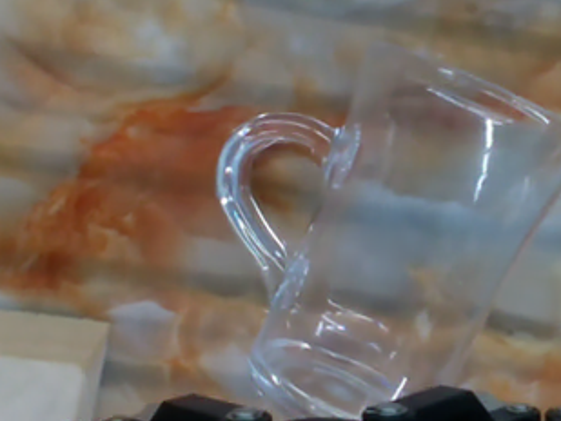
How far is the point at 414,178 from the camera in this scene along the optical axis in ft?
1.119

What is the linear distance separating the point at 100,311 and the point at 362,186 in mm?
118

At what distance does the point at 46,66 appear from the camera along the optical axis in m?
0.329

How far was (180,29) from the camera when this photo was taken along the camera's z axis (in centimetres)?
33.1

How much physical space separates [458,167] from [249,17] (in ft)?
0.351

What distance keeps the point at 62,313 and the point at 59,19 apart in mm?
117

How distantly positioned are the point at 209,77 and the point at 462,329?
15.0 centimetres

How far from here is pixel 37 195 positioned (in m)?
0.333

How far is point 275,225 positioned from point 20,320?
0.105m

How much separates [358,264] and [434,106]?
0.241 feet

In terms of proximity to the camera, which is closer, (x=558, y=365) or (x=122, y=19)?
(x=122, y=19)

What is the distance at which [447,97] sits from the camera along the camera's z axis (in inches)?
13.35

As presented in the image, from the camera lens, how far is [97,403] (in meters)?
0.341

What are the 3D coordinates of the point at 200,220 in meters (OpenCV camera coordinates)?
(-0.033, 0.004, 0.338)

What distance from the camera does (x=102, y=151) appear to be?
0.333 meters

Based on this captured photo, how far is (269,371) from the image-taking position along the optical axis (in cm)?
34.5

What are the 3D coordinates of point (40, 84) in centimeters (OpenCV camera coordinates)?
(-9.5, -5.0, 32.9)

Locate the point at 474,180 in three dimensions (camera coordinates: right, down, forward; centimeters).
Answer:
(8.2, -1.3, 34.3)

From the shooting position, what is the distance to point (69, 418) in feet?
0.915
